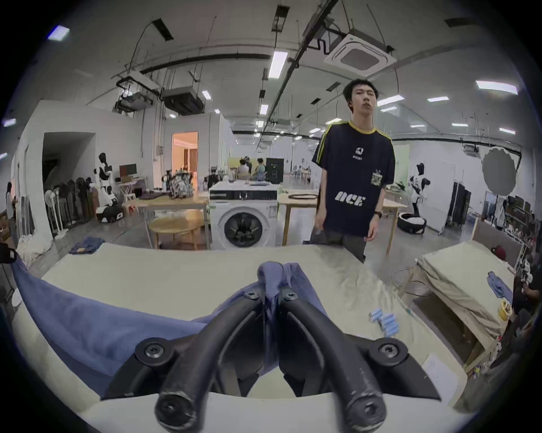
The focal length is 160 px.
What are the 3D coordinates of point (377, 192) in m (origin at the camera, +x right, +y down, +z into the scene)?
(0.617, -0.142, 0.790)

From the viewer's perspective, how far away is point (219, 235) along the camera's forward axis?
54.72 inches

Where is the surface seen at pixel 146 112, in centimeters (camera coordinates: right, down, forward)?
(-456.1, -379.2, 384.6)

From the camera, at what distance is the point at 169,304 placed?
0.474 meters

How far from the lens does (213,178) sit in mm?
2510

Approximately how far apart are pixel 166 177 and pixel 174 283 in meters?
3.197

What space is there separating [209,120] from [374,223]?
20.918 ft

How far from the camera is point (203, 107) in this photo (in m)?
4.910

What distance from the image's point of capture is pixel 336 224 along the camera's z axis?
91.5 cm

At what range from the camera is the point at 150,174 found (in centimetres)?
458.4

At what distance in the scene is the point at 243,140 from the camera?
725.2cm

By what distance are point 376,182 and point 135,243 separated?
2.960 m

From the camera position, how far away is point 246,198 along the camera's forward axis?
1307mm

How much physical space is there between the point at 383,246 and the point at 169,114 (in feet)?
25.752

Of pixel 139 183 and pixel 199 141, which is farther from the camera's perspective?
pixel 199 141

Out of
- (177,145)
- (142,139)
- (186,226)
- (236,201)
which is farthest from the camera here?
(177,145)

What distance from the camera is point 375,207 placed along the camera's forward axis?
824 millimetres

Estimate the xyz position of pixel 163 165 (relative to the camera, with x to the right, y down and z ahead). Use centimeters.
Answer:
(-422.4, -199.8, 516.8)

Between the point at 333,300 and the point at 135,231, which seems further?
the point at 135,231

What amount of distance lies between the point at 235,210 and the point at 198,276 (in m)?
0.747

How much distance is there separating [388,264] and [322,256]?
5.147 feet

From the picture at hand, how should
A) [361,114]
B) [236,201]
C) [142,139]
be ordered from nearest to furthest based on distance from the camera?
[361,114], [236,201], [142,139]

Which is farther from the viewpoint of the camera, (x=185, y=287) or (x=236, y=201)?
(x=236, y=201)
